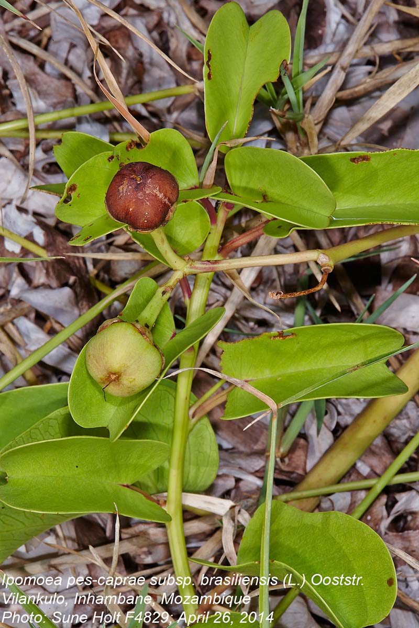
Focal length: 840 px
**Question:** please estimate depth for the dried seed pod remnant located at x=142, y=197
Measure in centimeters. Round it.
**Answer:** 17 centimeters

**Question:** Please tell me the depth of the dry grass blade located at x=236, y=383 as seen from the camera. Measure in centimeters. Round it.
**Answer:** 19 centimeters

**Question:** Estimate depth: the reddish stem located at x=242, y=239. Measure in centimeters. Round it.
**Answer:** 21 centimeters

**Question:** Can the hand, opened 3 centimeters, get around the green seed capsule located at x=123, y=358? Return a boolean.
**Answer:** True

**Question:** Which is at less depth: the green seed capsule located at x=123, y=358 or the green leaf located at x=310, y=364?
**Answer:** The green seed capsule

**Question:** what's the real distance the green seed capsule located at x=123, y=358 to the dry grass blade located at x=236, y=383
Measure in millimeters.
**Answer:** 29 millimeters

